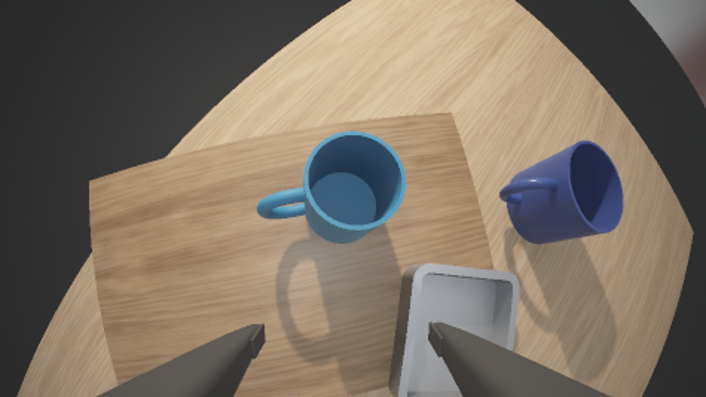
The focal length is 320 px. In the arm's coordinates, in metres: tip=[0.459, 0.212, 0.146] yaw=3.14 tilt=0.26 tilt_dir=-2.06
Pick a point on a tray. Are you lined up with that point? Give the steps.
Tray: pixel (451, 307)
Where the gripper would land: (325, 303)
Offset right in the image ≈ 0.118 m
Offset up in the image ≈ -0.008 m
Image right, in the arm's axes = (cos(yaw), sin(yaw)) = (cos(3.14), sin(3.14)) = (-1.000, 0.002)
Image up, in the arm's axes = (-sin(yaw), cos(yaw)) = (-0.002, -1.000)
Move = offset right * image right + offset up * image up = 0.118 * (-1.000, 0.002) + (-0.008) * (-0.002, -1.000) = (-0.118, 0.008) m
Goal = tip + move = (0.459, 0.212) + (-0.118, 0.008) = (0.341, 0.220) m
Length of the move = sqrt((-0.118)^2 + 0.008^2) = 0.118 m
Lined up (within 0.02 m)? 0.118 >= 0.02, so no
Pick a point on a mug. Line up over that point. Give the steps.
Mug: pixel (344, 188)
Where the gripper would land: (325, 303)
Offset right in the image ≈ 0.017 m
Offset up in the image ≈ 0.104 m
Image right, in the arm's axes = (cos(yaw), sin(yaw)) = (cos(3.14), sin(3.14)) = (-1.000, 0.002)
Image up, in the arm's axes = (-sin(yaw), cos(yaw)) = (-0.002, -1.000)
Move = offset right * image right + offset up * image up = 0.017 * (-1.000, 0.002) + 0.104 * (-0.002, -1.000) = (-0.017, -0.104) m
Goal = tip + move = (0.459, 0.212) + (-0.017, -0.104) = (0.442, 0.108) m
Length of the move = sqrt((-0.017)^2 + (-0.104)^2) = 0.105 m
Already lined up (within 0.02 m)? 0.105 >= 0.02, so no
